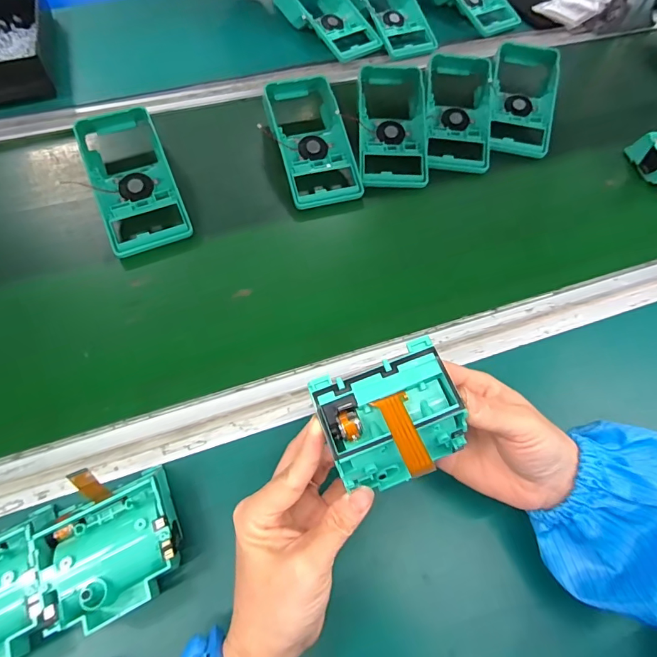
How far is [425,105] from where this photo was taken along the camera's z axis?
1.644ft

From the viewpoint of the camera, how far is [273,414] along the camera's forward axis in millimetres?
351

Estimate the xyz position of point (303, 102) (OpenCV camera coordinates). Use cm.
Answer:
(-3.3, -30.1, 53.7)

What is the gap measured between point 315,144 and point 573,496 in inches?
16.30

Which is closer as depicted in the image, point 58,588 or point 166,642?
point 58,588

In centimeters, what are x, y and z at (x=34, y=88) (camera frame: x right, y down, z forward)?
(-37.8, -31.0, 52.0)

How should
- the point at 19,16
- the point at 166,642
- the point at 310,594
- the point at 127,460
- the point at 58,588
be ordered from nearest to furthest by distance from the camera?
the point at 310,594 → the point at 58,588 → the point at 166,642 → the point at 127,460 → the point at 19,16

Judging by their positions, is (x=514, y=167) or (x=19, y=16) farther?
(x=19, y=16)

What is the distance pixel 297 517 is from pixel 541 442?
148mm

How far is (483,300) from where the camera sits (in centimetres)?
58.4

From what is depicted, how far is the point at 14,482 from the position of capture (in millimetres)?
323

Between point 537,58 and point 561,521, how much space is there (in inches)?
23.18

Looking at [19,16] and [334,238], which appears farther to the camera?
[19,16]

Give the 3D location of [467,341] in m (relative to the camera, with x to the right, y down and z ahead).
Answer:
(0.125, 0.009, 0.383)

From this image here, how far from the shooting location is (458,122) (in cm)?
51.3

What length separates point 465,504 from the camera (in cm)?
33.4

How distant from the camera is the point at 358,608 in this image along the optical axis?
1.031 feet

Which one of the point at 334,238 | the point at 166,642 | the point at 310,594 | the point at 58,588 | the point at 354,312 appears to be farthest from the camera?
the point at 354,312

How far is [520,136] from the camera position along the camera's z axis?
0.51 m

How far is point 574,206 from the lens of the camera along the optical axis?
0.51 meters

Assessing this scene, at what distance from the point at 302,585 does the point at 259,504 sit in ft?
0.14

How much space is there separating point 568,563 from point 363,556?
0.440ft

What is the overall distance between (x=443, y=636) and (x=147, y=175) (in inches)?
19.16
